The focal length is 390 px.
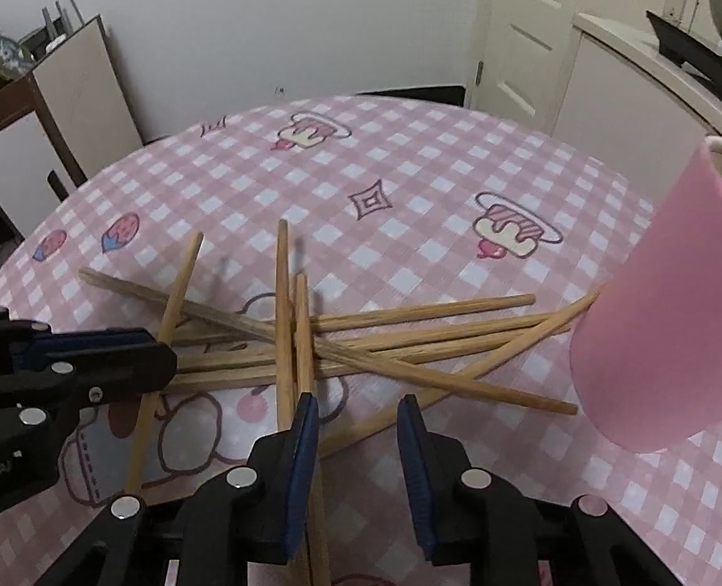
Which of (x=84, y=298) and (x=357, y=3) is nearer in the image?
(x=84, y=298)

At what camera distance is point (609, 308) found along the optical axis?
127 mm

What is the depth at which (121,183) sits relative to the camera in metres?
0.232

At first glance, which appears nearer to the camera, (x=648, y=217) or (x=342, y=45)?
(x=648, y=217)

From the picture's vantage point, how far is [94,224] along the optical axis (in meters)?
0.209

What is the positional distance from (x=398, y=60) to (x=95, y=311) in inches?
60.69

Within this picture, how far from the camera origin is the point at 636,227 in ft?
0.661

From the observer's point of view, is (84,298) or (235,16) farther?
(235,16)

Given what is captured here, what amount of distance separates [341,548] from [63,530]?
0.400 ft

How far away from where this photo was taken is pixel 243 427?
14.0 centimetres

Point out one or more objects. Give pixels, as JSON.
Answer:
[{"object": "cabinet", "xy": [11, 151]}]

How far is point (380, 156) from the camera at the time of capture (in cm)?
23.5

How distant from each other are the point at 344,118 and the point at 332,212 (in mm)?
102

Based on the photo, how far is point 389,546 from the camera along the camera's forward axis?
4.49 inches

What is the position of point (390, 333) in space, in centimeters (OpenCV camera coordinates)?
(1.2, 1.7, 16.0)

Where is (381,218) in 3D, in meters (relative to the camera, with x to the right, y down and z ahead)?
(0.011, -0.039, 0.202)

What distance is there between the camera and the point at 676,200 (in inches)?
3.45

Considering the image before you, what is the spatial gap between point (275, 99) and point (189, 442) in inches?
59.62
